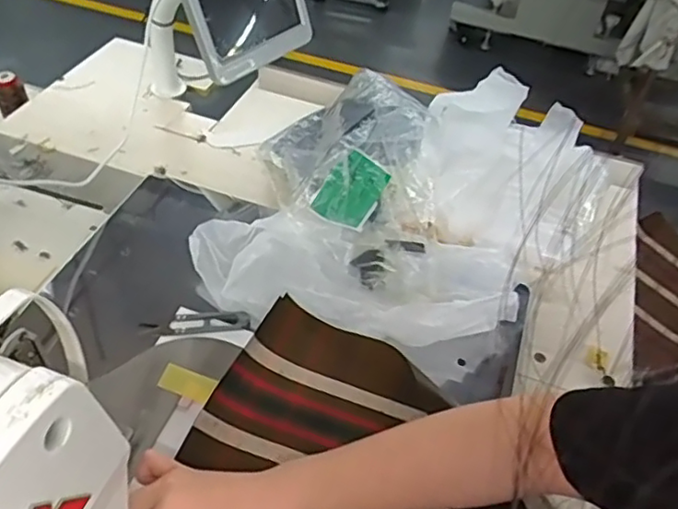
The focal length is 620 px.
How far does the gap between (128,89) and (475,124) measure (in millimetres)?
469

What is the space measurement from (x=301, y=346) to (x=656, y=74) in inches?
101.19

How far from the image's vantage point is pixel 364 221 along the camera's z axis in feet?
2.166

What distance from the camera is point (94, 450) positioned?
11.11 inches

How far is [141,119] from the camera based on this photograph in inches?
32.17

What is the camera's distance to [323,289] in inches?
23.27

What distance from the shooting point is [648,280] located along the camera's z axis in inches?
46.18

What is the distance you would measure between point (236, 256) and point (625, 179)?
551 mm

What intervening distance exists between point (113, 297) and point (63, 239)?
0.084 m

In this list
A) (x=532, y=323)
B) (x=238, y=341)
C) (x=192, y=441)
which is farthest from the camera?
(x=532, y=323)

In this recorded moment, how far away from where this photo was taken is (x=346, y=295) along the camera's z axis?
599 mm

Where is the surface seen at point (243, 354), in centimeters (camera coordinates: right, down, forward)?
(-8.2, 8.7, 53.4)

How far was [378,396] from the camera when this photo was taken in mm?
545

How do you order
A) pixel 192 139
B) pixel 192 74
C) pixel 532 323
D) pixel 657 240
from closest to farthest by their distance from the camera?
1. pixel 532 323
2. pixel 192 139
3. pixel 192 74
4. pixel 657 240

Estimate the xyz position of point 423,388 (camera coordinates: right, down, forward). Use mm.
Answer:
(74, 118, 542)

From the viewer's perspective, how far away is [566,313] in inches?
26.03

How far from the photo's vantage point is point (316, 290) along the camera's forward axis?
58.8 centimetres

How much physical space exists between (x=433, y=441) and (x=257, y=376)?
166 millimetres

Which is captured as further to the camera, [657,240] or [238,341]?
[657,240]

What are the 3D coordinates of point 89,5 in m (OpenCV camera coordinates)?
(-0.984, -0.981, 2.449)

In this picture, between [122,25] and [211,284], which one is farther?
[122,25]

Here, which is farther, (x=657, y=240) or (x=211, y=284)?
(x=657, y=240)

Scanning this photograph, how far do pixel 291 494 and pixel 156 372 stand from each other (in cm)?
18.2
